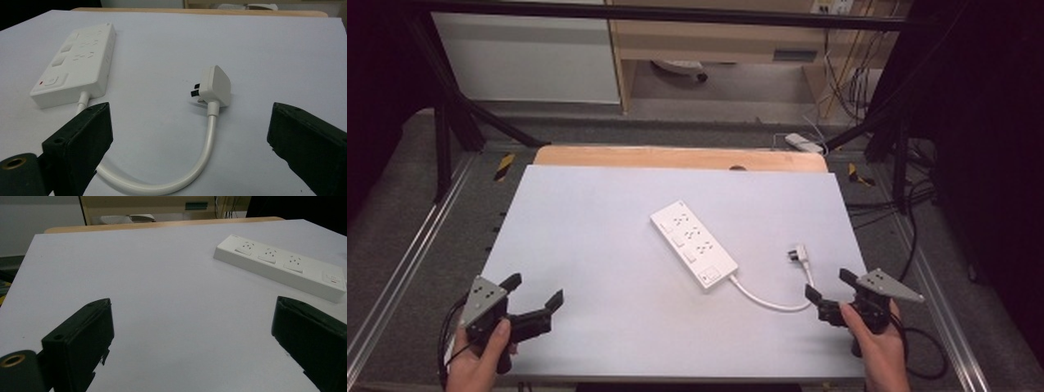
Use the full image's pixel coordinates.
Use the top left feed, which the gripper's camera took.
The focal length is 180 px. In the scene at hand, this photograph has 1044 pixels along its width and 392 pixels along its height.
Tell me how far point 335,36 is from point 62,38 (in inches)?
20.67

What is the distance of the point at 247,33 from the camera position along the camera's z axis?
0.31m

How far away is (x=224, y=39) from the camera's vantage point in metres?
0.30

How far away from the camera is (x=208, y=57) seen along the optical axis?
0.27 metres

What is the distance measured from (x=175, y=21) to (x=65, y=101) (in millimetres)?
279

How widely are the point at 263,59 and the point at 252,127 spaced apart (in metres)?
0.12

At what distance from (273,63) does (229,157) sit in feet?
0.51

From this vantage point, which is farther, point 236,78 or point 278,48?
point 278,48

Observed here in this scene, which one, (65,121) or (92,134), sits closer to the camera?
(92,134)

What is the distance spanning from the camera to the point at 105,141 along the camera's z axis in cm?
8.4

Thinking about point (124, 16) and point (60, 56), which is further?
point (124, 16)

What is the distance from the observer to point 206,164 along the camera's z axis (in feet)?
0.49

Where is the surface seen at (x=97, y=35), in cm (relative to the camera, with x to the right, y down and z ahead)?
(-14.1, -11.6, 32.8)

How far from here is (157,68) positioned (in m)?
0.27

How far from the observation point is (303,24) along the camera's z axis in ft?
1.01

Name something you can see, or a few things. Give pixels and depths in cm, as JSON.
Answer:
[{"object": "plug", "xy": [214, 87], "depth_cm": 17.1}]

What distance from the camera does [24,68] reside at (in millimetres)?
326

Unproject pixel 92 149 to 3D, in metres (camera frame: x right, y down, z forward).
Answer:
(-0.033, 0.021, 0.073)
